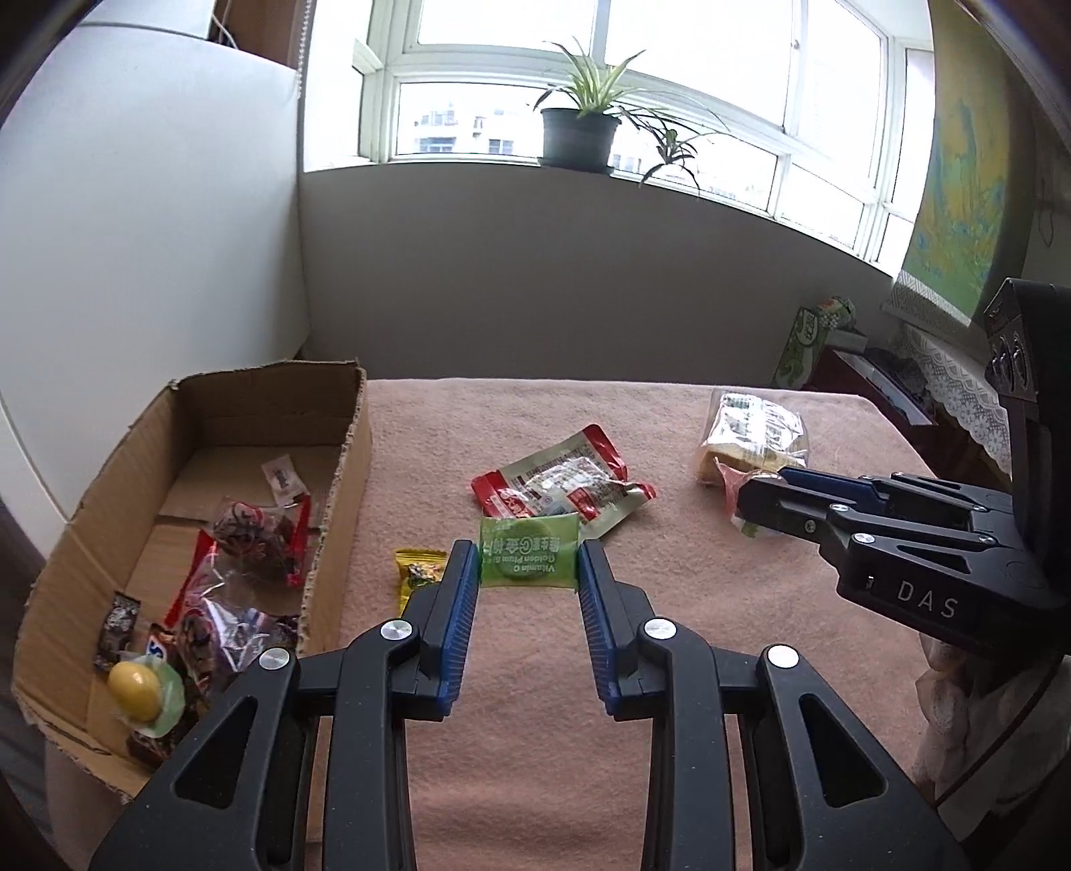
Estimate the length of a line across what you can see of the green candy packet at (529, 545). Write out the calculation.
True span ≈ 2.1 cm
Opposite edges: (529, 586), (530, 517)
Span in the image = √((530 − 529)² + (586 − 517)²) = 69 px
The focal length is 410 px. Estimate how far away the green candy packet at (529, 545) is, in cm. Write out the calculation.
Distance = focal length × true span / span in the image = 410 × 2.1 / 69 = 12.5 cm
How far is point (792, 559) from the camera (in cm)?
23.1
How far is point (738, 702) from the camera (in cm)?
6.0
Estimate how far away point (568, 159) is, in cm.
60.2
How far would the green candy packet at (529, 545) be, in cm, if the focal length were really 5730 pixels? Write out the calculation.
Distance = focal length × true span / span in the image = 5730 × 2.1 / 69 = 174.4 cm
